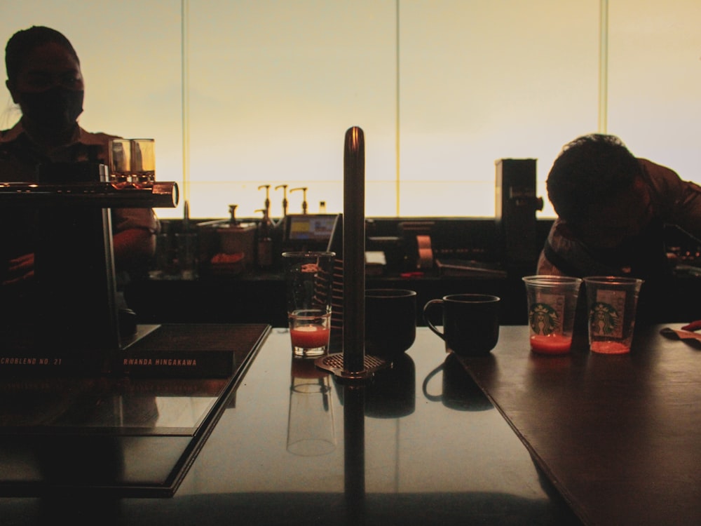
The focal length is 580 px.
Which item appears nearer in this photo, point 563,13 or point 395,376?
point 395,376

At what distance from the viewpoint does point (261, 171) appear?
136 inches

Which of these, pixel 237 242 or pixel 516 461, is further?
pixel 237 242

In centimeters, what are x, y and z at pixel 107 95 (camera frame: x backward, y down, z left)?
(-347, -101, 146)

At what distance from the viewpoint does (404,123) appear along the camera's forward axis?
3457mm

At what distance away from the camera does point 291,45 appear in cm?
345

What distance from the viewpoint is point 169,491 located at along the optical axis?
1.61ft

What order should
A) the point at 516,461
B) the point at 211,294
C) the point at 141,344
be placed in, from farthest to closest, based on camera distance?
1. the point at 211,294
2. the point at 141,344
3. the point at 516,461

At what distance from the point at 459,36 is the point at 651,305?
204 centimetres

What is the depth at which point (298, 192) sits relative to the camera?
3406 millimetres

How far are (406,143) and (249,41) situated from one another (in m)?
1.12

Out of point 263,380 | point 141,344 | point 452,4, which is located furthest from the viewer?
point 452,4

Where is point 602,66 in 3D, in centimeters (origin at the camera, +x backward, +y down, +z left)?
(-349, -119, -153)

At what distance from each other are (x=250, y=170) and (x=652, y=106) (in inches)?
98.6

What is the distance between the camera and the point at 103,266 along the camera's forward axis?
1.00 metres

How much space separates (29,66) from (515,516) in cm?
191

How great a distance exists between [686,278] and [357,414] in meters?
2.52

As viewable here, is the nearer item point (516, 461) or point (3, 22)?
point (516, 461)

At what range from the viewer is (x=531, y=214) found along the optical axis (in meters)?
3.04

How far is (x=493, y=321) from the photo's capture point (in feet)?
3.31

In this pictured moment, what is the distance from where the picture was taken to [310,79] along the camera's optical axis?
3.46 metres

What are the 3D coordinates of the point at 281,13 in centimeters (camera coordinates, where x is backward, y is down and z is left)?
(-344, -149, 41)

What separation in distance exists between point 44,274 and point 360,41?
2.85 m
